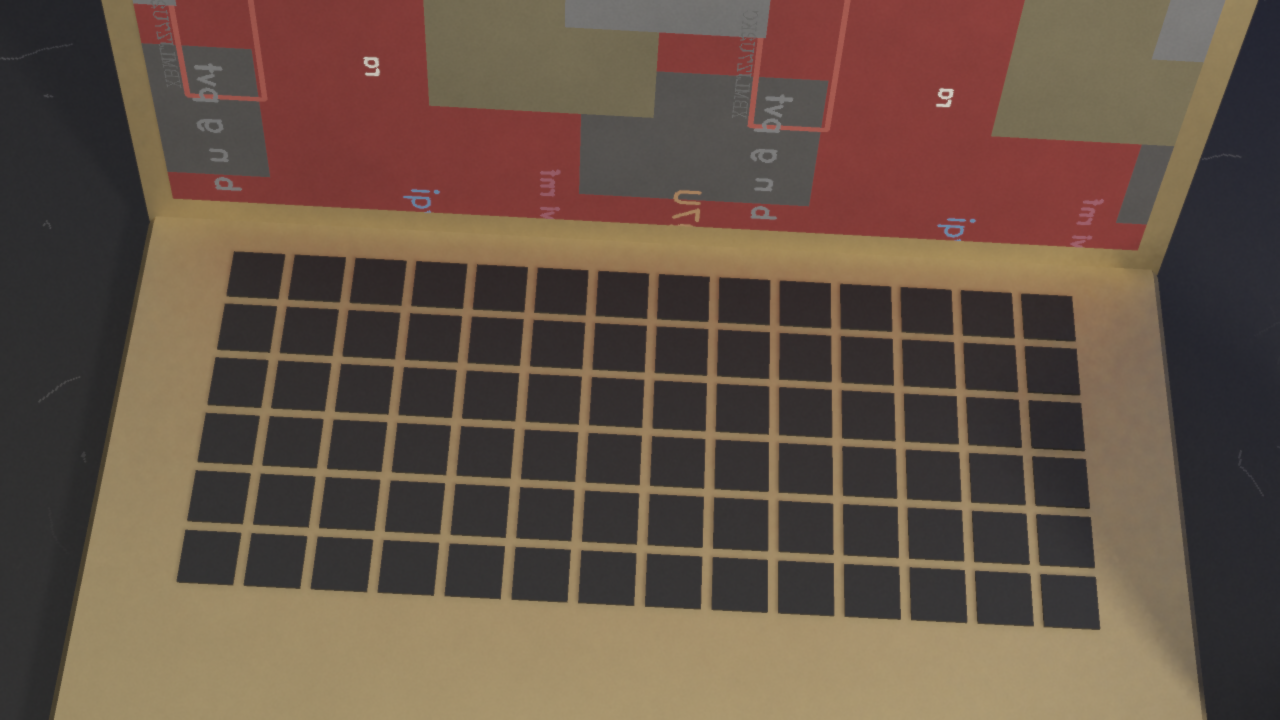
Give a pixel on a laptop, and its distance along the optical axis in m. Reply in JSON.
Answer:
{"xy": [649, 362], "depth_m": 0.572}

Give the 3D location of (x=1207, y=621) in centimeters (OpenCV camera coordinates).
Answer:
(16.7, 7.7, 54.9)

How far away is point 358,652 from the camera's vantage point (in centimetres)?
52.3

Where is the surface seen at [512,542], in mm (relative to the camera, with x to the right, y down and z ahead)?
(-37, 53, 541)

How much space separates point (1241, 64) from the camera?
65.2cm

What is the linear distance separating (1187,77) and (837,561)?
0.171 m

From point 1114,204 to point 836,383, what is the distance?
3.99 inches

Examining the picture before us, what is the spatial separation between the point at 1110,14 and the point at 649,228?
0.155 meters

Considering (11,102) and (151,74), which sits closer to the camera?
(151,74)

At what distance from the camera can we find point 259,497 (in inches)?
21.41

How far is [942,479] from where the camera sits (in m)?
0.555

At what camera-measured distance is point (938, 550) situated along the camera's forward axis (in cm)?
54.3

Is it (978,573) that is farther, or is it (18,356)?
(18,356)

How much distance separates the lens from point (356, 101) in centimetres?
55.1

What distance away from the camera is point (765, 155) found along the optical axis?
56.2 centimetres

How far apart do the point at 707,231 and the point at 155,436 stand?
0.589ft

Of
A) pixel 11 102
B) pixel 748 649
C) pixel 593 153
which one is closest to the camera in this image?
pixel 748 649

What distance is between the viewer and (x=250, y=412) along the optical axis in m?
0.558
